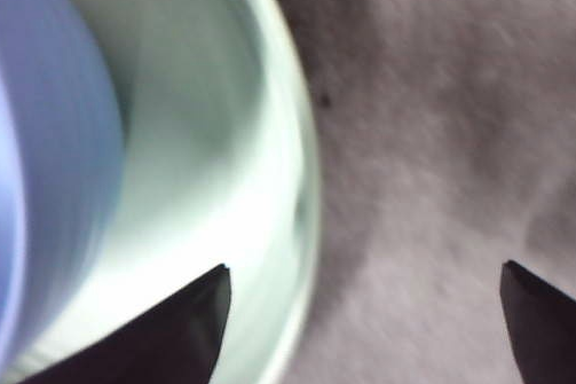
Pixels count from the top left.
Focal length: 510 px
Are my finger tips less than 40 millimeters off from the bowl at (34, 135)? no
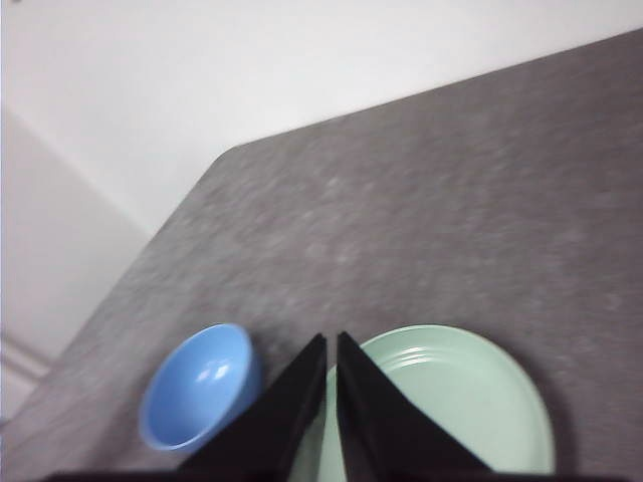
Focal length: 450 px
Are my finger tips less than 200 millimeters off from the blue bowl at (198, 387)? no
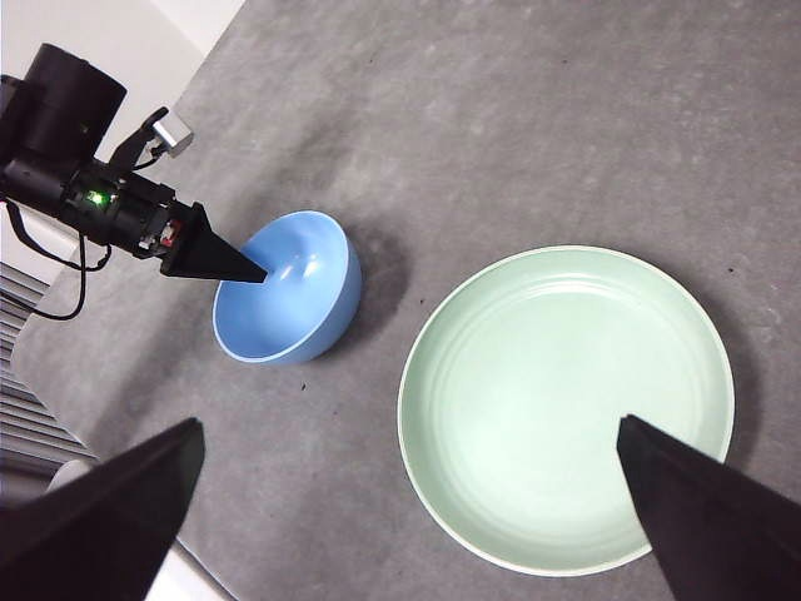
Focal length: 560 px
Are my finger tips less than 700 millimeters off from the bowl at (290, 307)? yes
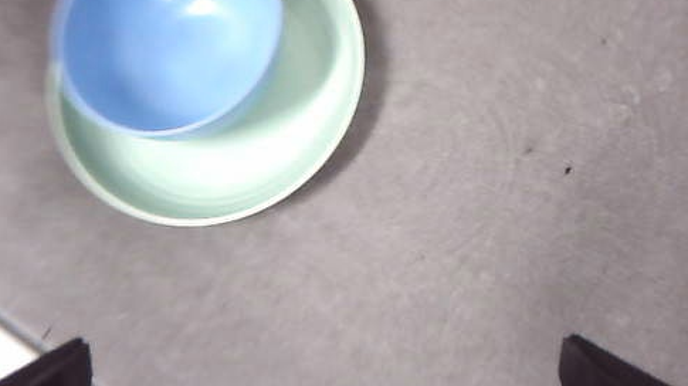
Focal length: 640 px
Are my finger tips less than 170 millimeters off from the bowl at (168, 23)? no
